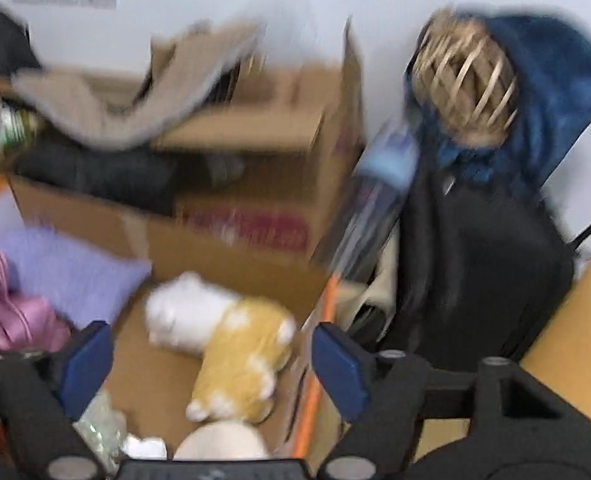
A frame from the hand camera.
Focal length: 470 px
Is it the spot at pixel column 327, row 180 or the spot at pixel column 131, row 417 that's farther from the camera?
spot at pixel column 327, row 180

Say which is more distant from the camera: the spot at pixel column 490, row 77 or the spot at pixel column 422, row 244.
spot at pixel column 490, row 77

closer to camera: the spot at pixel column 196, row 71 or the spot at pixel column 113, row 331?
spot at pixel column 113, row 331

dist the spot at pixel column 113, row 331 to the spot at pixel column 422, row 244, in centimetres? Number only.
28.7

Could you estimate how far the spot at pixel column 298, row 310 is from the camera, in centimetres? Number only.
40.7

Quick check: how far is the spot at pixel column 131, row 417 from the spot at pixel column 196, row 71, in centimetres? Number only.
41.8

